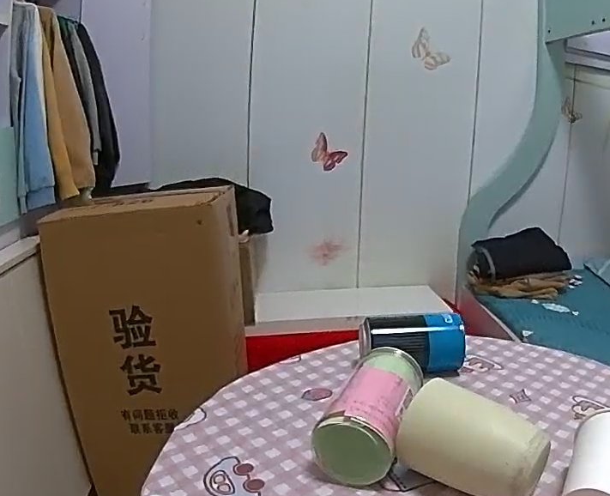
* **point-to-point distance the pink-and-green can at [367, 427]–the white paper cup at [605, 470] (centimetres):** 17.9
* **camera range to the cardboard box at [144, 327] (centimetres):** 116.7
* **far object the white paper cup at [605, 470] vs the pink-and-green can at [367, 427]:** pink-and-green can
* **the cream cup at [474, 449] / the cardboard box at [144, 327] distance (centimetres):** 96.1
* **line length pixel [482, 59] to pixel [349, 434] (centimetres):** 171.0
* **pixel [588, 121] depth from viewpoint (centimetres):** 179.3
